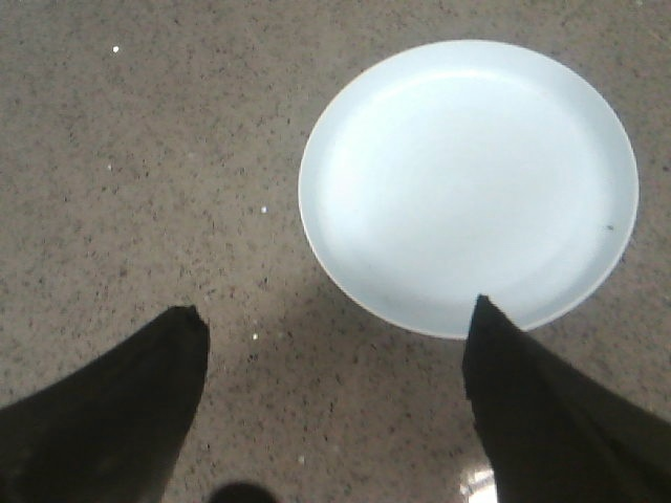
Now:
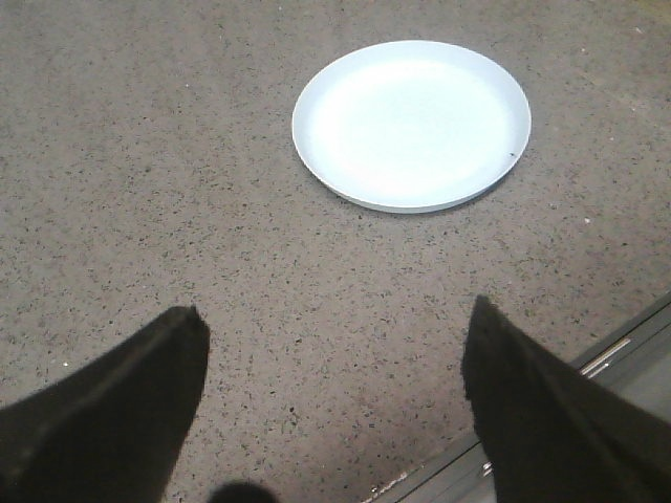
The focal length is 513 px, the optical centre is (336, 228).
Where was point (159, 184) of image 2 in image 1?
[142, 291]
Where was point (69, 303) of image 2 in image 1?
hidden
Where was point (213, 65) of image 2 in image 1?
[179, 85]
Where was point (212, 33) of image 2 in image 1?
[169, 27]
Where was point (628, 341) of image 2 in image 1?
out of view
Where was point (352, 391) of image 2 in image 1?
out of view
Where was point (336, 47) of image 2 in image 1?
[341, 40]
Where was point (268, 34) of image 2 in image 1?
[246, 23]
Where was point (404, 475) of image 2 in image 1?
out of view
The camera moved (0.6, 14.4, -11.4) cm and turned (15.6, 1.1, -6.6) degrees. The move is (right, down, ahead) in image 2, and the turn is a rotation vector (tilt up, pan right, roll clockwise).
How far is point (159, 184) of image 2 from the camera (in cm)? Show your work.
Match in image 1: (142, 291)
Lens distortion: small
With the camera's turn undone = (142, 291) rotated by (-15.6, -1.1, 6.6) degrees = (102, 416)
Parallax in y = 416 - 184 = 232 px
Pixels from centre = 416 - 228 = 188 px
Depth = (focal length * move down - pixels from centre * move ahead) / parallax = (513 * 14.4 - 188 * (-11.4)) / 232 = (7387.2 - (-2143.2)) / 232 = 9530.4 / 232 = 41.1 cm
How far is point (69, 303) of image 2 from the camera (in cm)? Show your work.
Match in image 1: hidden, so can't triangulate
Depth ~ 35.6 cm
